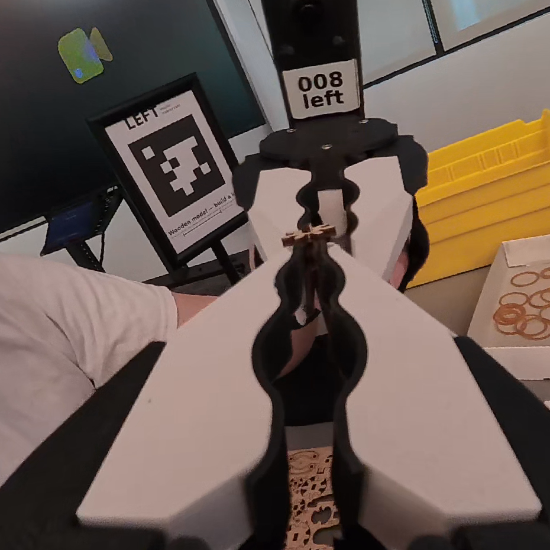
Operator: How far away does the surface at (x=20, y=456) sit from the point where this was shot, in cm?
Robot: The surface at (x=20, y=456) sits about 38.8 cm away.
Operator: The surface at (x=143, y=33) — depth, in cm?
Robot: The depth is 149.4 cm.
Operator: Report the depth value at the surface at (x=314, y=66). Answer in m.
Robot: Maybe 0.249 m.
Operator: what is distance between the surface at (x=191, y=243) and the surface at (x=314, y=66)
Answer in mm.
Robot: About 771 mm apart.
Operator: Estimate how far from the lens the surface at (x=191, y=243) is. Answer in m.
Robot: Maybe 0.996 m.
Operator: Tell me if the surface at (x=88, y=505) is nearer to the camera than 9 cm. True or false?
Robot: True
